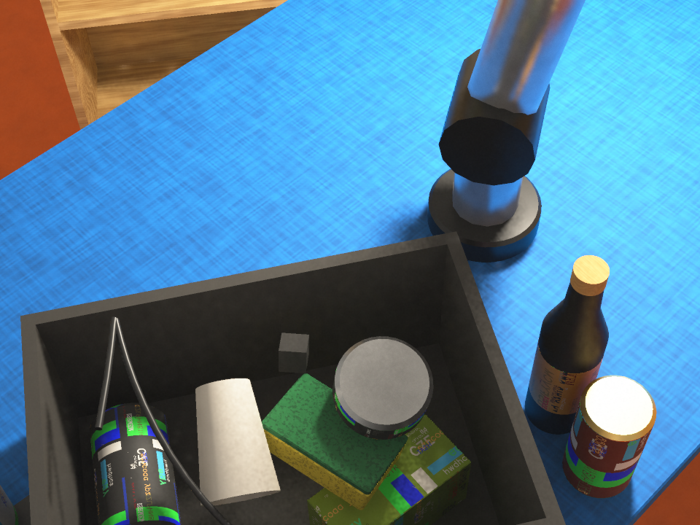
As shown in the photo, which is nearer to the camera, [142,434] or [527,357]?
[142,434]

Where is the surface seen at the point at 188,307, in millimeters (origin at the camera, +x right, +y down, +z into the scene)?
(-146, 41, 972)

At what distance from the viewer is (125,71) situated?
2.167 metres

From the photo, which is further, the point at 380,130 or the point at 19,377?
the point at 380,130

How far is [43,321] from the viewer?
0.943 meters

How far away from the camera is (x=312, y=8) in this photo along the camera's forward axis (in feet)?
4.762

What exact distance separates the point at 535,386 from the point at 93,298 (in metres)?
0.485

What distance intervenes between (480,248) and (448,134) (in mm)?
162

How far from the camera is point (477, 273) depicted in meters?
1.176

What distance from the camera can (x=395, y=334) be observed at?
1086 mm

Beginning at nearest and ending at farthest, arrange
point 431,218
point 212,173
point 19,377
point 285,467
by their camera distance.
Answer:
point 285,467 → point 19,377 → point 431,218 → point 212,173

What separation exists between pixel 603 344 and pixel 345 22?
66.4 cm

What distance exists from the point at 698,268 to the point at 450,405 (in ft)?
1.076

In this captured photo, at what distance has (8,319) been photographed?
1.152 m

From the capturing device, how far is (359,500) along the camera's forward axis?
35.47 inches

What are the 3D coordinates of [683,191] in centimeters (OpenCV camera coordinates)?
(38.6, -8.2, 124.2)

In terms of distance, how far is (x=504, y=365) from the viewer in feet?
2.971
